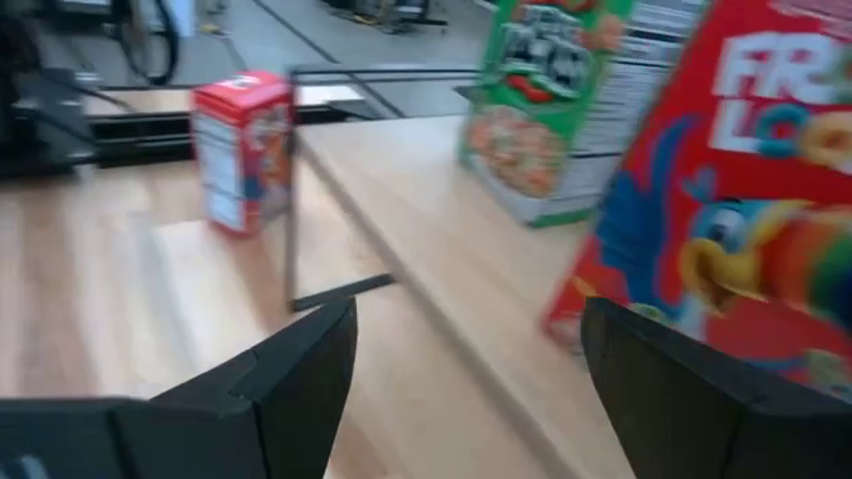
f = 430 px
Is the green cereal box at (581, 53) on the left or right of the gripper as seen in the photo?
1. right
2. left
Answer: 1. right
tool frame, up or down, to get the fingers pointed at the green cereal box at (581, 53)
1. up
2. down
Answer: 1. up
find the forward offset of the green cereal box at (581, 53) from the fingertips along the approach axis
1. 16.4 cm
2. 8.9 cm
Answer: 2. 8.9 cm
